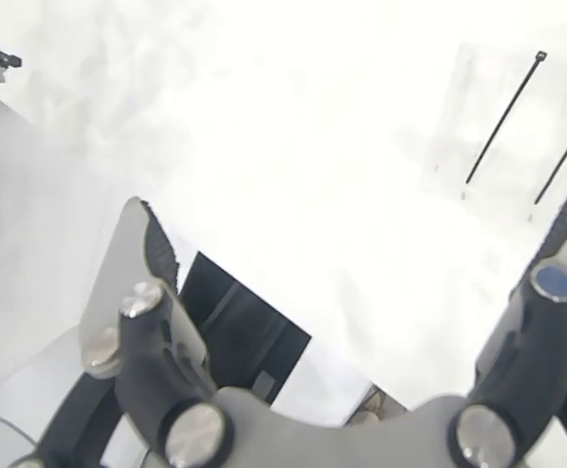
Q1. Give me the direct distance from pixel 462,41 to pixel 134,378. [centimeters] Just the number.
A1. 25.1

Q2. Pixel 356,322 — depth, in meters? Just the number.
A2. 0.323

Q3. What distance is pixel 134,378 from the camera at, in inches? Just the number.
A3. 3.1

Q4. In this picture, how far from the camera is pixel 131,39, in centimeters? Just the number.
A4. 36.6

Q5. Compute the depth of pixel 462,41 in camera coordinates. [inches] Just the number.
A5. 8.5

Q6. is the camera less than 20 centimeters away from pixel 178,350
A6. yep

